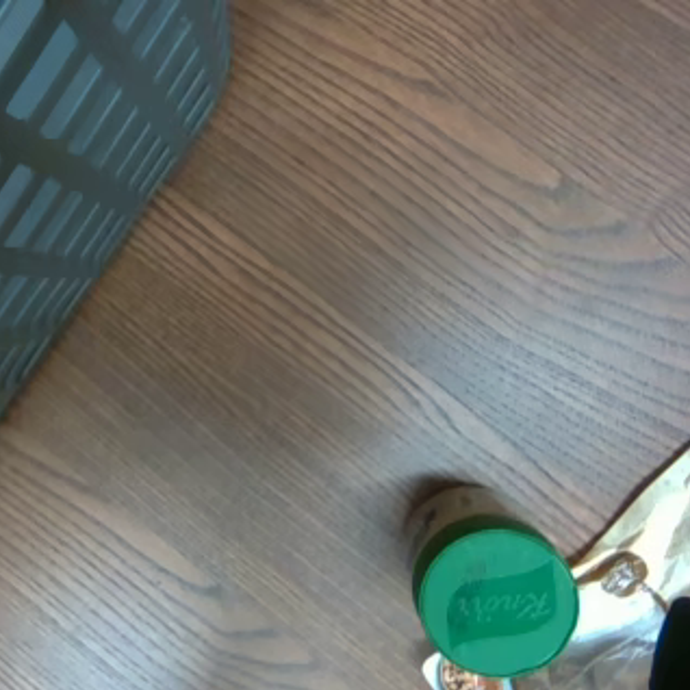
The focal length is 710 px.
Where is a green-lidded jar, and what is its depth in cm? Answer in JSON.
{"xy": [491, 573], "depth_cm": 30.0}
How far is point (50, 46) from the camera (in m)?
0.169
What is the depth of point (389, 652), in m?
0.393
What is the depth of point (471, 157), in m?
0.365
